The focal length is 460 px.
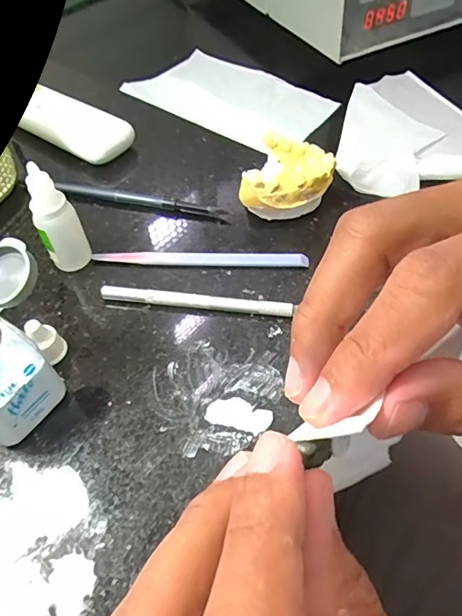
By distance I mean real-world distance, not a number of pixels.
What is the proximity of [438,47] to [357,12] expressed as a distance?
0.122 meters

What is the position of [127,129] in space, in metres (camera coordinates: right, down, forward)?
(-0.083, -0.143, 0.364)

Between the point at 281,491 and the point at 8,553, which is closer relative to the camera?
the point at 281,491

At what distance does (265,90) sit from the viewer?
1.505 ft

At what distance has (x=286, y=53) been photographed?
0.501 metres

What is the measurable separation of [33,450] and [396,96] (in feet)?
1.422

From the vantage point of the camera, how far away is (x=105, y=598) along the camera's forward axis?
18.8 centimetres

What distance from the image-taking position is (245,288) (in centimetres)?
28.3

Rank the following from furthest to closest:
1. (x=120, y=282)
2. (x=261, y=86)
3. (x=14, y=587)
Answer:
(x=261, y=86) > (x=120, y=282) > (x=14, y=587)

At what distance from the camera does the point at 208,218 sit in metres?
0.322

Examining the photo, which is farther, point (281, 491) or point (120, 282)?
point (120, 282)

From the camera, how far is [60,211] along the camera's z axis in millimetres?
265

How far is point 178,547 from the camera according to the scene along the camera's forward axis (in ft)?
0.306

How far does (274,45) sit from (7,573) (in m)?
0.536

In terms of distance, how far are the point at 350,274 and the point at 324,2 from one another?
40.0 centimetres

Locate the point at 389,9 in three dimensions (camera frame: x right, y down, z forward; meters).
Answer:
(0.149, -0.280, 0.428)

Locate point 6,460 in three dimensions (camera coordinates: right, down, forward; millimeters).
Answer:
(-111, 75, 225)

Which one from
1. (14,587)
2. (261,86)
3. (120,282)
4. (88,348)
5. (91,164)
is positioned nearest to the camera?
(14,587)

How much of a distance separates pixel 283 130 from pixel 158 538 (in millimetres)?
365

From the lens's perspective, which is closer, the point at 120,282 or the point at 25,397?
the point at 25,397

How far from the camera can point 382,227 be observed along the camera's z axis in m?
0.120

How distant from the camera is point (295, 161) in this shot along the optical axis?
31.9 centimetres

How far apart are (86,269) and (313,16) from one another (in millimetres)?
337
